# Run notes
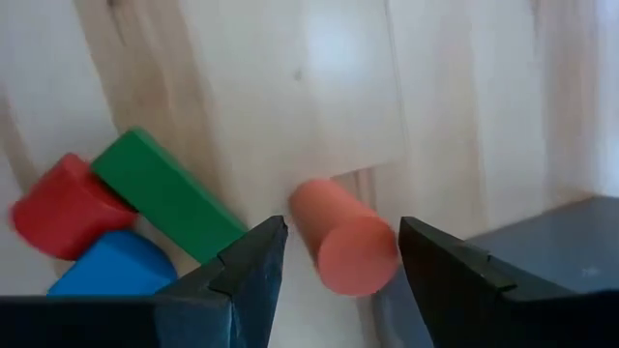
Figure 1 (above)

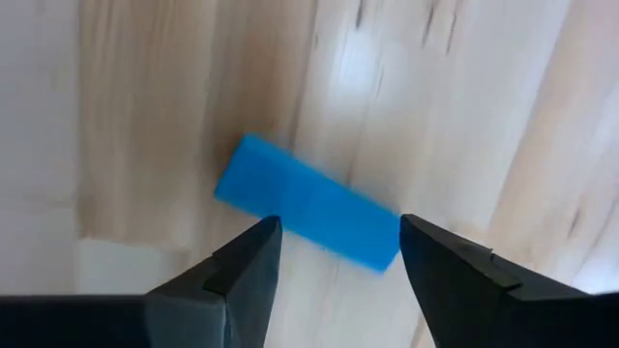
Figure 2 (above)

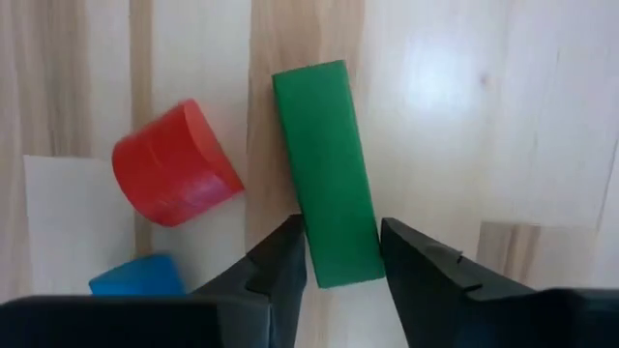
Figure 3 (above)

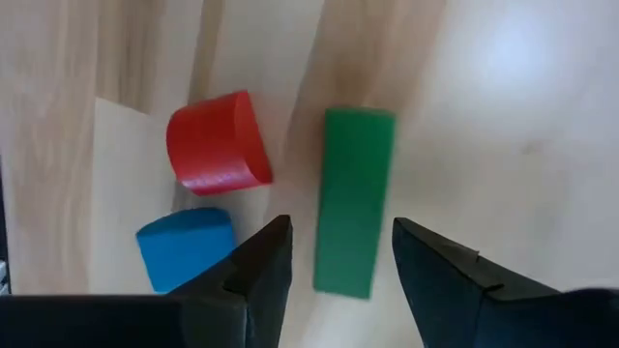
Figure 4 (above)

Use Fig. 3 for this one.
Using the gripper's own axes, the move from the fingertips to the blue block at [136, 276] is 0.073 m left, 0.015 m down and 0.007 m back.
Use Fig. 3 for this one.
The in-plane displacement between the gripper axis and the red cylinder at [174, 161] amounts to 0.055 m left and 0.025 m up.
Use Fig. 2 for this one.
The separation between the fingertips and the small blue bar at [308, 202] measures 0.020 m.
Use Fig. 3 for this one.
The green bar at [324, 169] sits 0.023 m from the gripper's fingertips.
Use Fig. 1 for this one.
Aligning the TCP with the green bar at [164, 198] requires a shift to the left.
